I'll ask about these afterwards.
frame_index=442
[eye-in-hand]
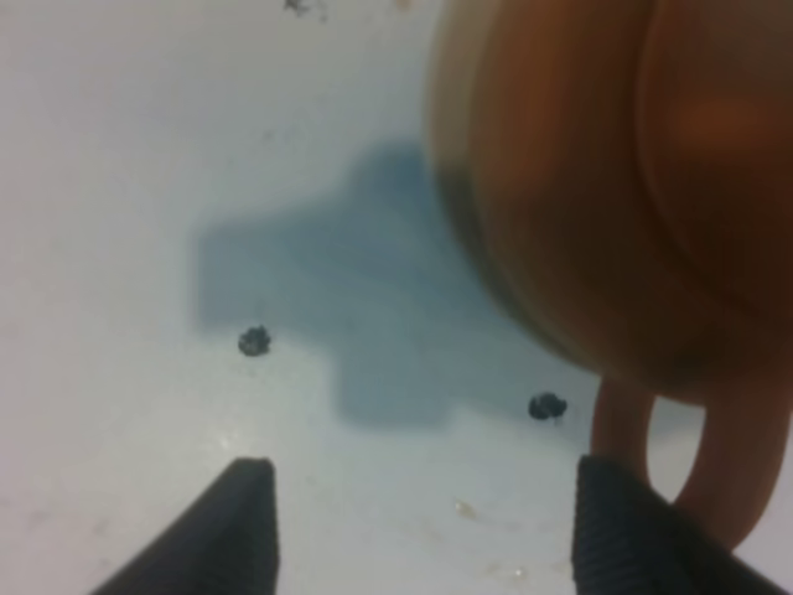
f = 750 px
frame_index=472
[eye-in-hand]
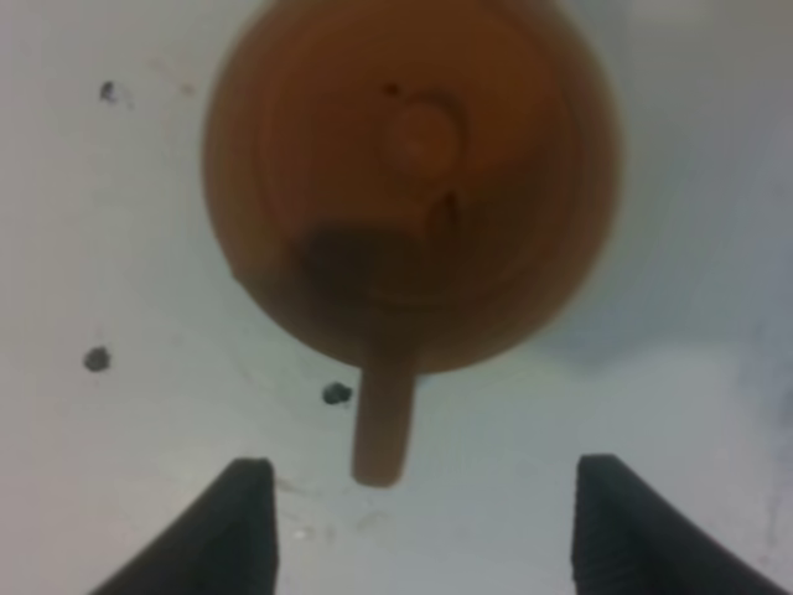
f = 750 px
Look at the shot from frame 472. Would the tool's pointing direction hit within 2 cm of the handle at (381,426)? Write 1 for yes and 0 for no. 0
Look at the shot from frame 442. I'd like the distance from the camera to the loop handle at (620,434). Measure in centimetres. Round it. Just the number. 16
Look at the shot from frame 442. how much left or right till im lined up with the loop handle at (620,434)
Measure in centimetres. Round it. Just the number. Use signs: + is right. 4
